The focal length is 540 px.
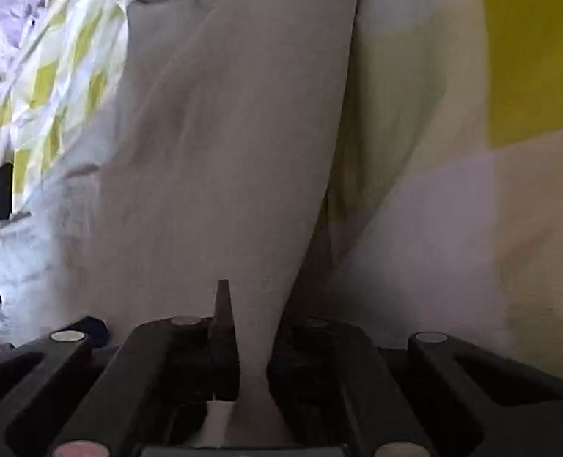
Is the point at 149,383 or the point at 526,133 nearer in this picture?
the point at 149,383

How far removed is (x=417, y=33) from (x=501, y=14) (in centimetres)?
2.8

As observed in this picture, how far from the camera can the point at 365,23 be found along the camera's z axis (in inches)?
6.02

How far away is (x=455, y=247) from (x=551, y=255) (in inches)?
1.00

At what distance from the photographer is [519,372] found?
77mm

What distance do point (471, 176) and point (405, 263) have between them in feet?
0.09

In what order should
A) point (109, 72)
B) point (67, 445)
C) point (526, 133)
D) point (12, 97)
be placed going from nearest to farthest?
1. point (67, 445)
2. point (526, 133)
3. point (109, 72)
4. point (12, 97)

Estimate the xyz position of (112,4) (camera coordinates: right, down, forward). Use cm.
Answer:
(-15.2, -20.2, 44.9)

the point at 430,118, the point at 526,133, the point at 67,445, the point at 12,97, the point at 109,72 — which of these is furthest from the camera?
the point at 12,97

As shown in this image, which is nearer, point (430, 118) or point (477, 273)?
point (477, 273)

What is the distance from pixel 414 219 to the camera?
13.6 cm

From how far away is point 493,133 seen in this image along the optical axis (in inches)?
4.83

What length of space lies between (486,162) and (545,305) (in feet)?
0.12

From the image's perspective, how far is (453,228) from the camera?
126 millimetres

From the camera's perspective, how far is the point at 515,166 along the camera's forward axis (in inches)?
4.52

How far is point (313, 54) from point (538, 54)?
0.209 feet

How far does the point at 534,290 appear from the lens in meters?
0.10

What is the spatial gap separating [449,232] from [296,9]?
8.3cm

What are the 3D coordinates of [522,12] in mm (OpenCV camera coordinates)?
(62, -53, 122)

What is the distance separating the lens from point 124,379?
0.241ft

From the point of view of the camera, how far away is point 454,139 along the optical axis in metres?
0.13

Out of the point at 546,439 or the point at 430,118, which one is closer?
the point at 546,439

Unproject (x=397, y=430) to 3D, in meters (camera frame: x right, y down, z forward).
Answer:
(0.015, 0.026, 0.065)
